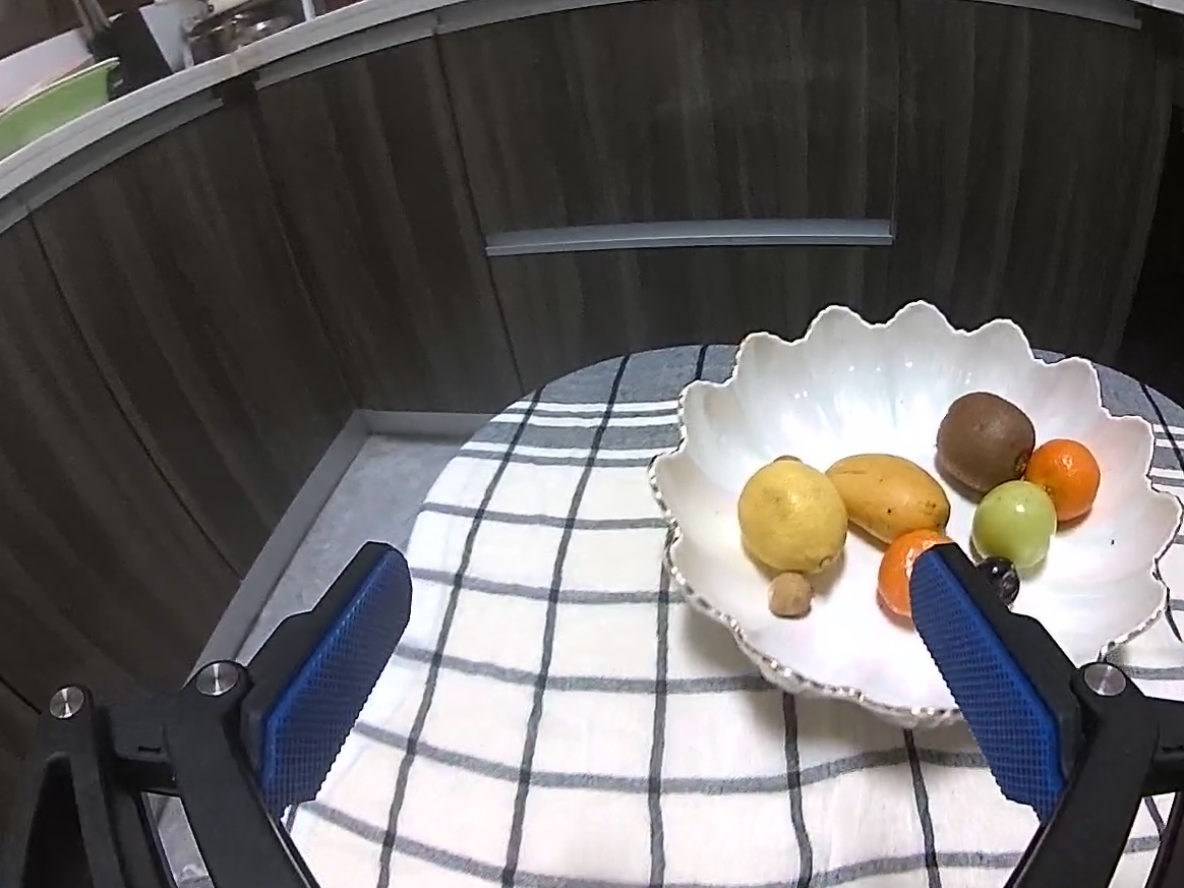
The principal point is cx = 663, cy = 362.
Suppose the camera sits at the origin with axes x right, y down, z forward. Where, in centimeters, is the mango?
Answer:
[12.3, 6.7, 31.5]
What would the coordinates of the lemon be in the camera's reference frame (x right, y down, z forward), in centimeters?
Answer:
[6.5, 7.1, 29.6]
Measured from the camera, what are the coordinates of the kiwi along x right, y down, z forward? Please use centimeters.
Answer:
[18.7, 4.2, 32.5]
Where is the green apple located with respect to the camera? Answer as x, y, z in centimeters, with axes x right, y down, z forward.
Answer:
[18.6, 8.0, 28.0]
